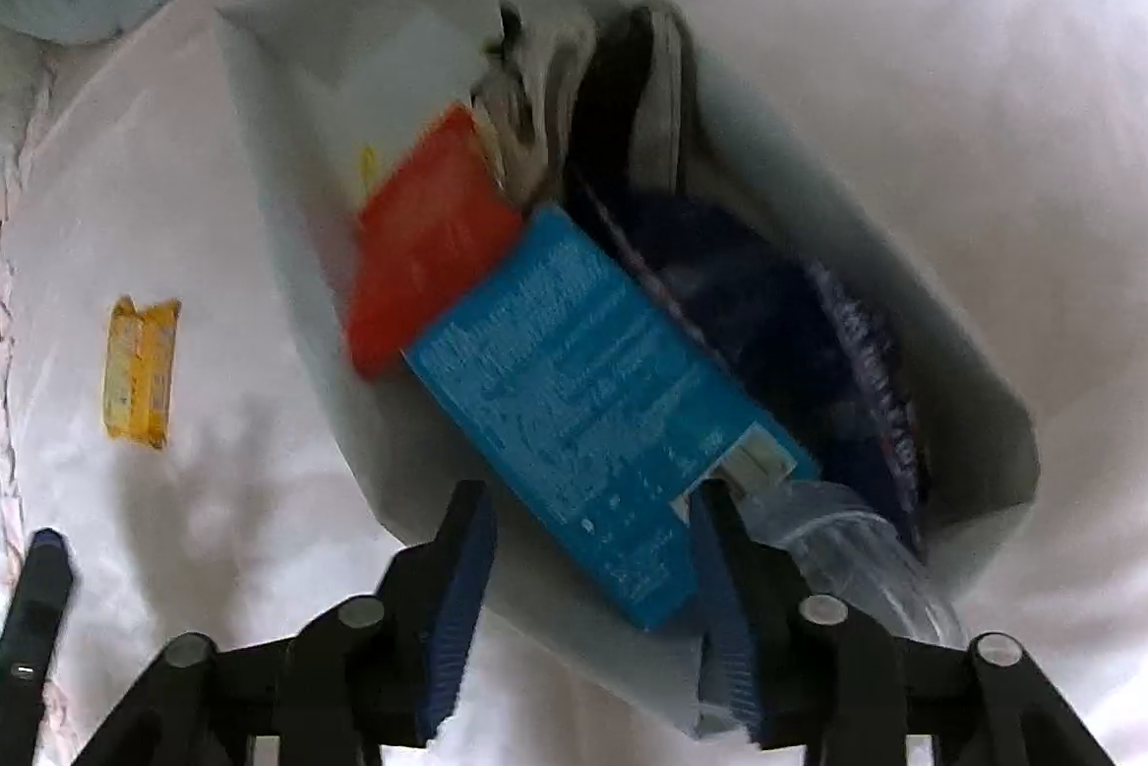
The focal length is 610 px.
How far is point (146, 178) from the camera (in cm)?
39.5
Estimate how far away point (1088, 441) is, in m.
0.170
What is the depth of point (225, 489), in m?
0.297
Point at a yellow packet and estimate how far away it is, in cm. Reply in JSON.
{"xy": [136, 399], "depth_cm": 33.8}
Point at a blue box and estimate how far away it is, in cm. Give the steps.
Pixel: (567, 376)
Opposite edges: (520, 498), (684, 336)
Apparent size = √((684 - 520)² + (498 - 336)²) = 231 px
Real size ≈ 5.9 cm
Distance = focal length × real size / apparent size = 610 × 5.9 / 231 = 15.6 cm
